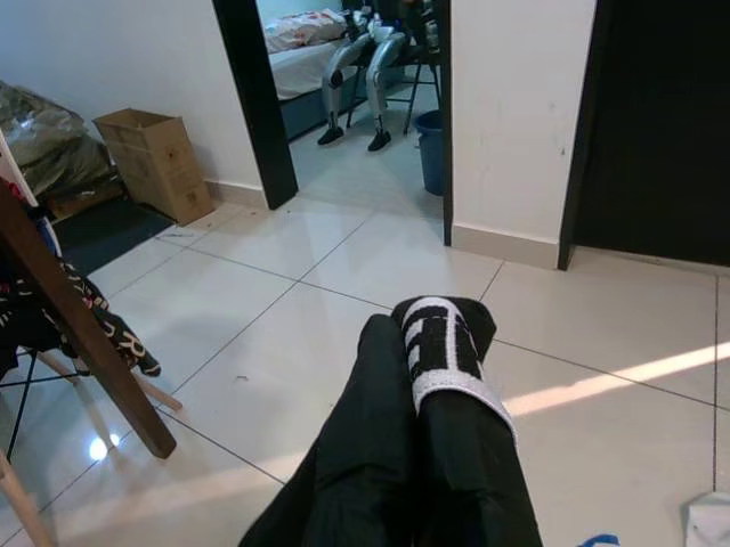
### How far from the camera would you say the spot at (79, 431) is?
Estimated at 105.6 cm.

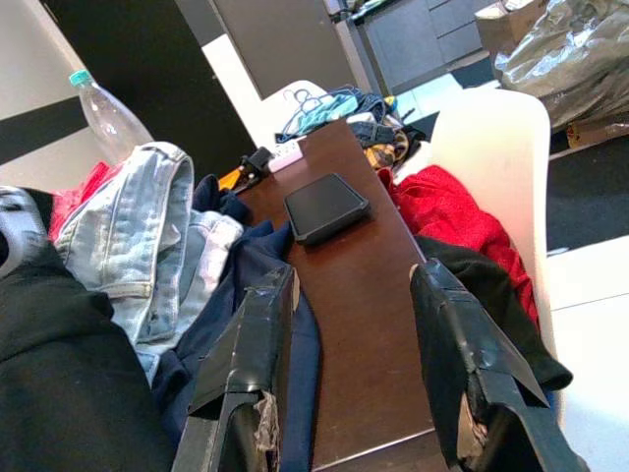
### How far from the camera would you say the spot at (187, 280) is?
Estimated at 32.9 cm.

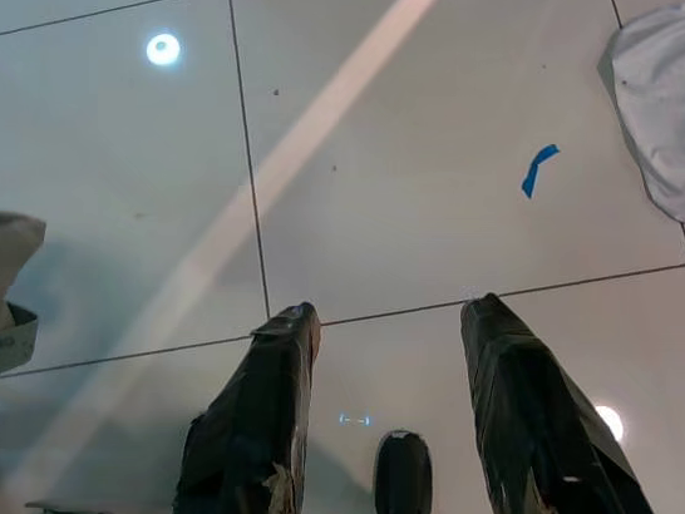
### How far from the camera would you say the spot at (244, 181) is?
Estimated at 75.4 cm.

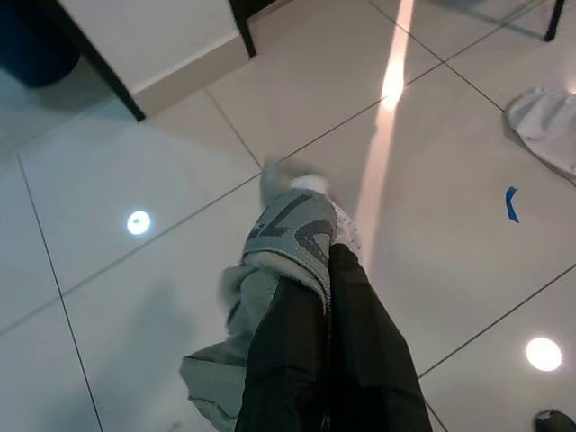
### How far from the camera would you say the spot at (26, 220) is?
Estimated at 91.6 cm.

